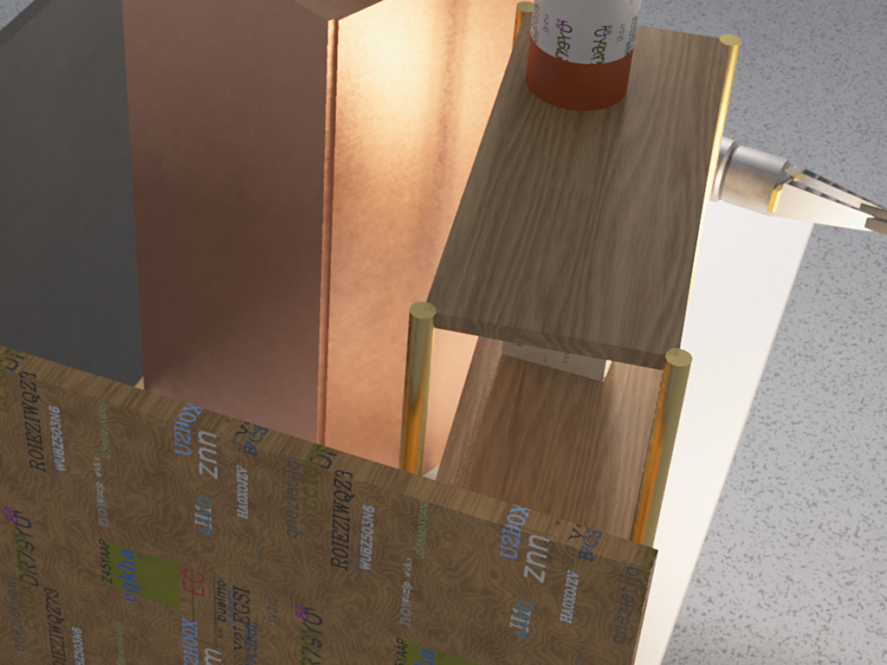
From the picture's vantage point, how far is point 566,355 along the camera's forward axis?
1.471 m

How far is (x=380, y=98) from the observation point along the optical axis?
1.411m

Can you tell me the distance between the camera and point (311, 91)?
137.8 cm

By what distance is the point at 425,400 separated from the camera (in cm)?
115.5

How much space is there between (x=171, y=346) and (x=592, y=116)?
590mm

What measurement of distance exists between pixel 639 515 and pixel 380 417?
516 mm

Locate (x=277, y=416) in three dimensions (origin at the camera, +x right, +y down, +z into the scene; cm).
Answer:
(-15.1, 7.7, 163.4)

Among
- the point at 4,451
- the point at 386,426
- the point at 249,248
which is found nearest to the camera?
the point at 4,451

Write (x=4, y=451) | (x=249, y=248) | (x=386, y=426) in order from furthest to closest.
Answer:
(x=386, y=426) > (x=249, y=248) > (x=4, y=451)

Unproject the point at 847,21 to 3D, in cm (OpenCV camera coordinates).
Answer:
(88.0, -67.8, 389.7)

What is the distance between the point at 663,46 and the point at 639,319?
334mm

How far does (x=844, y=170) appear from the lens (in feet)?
11.350

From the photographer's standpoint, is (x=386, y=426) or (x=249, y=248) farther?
(x=386, y=426)

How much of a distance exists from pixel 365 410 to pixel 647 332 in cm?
56.0

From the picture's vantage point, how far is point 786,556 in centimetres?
267.2

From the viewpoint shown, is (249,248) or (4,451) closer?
(4,451)

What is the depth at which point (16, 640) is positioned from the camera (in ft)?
4.587

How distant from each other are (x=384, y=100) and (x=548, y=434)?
296 mm

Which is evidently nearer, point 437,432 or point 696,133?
point 696,133

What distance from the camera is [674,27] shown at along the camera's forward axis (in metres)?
3.828

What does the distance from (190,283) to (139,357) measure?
3.697ft

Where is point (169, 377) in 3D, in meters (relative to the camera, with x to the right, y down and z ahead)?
(-0.269, 0.045, 1.753)

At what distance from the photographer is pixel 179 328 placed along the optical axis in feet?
5.557
